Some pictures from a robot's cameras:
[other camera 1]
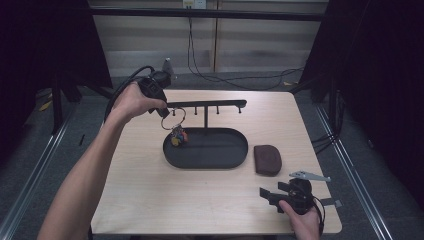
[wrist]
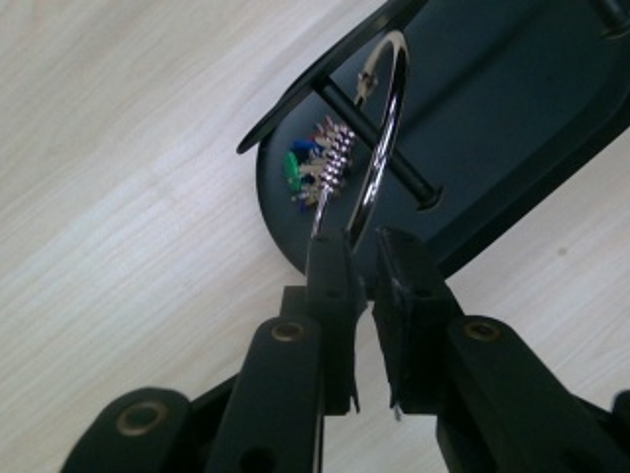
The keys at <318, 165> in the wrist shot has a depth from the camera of 27.3 cm.
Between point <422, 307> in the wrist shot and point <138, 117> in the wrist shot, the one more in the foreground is point <422, 307> in the wrist shot.
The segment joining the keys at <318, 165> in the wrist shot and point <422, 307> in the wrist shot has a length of 20.4 cm.
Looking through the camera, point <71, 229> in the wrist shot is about 27.6 cm away.
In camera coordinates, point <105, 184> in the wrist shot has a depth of 27.4 cm.
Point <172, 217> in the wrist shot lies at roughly 27.9 cm from the camera.
